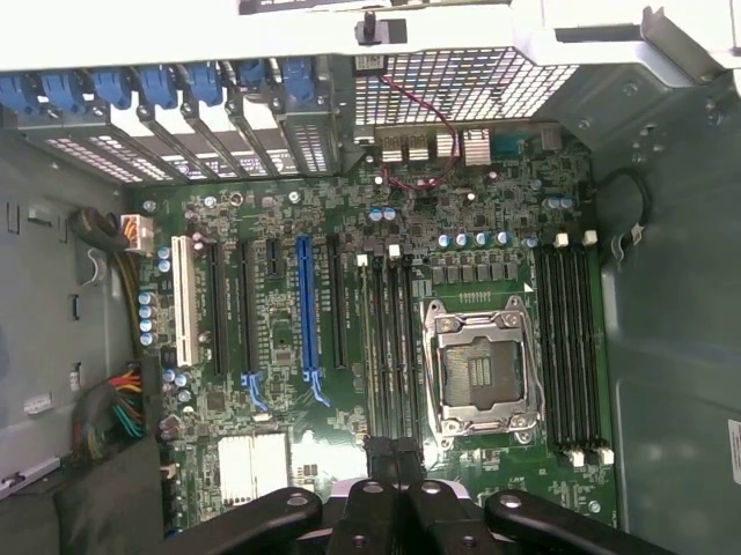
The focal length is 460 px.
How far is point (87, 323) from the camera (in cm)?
26.5
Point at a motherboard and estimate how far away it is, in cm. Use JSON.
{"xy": [330, 312], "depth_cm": 31.3}
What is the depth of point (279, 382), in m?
0.313
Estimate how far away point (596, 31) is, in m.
0.190
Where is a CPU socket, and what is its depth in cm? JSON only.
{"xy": [484, 390], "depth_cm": 31.5}
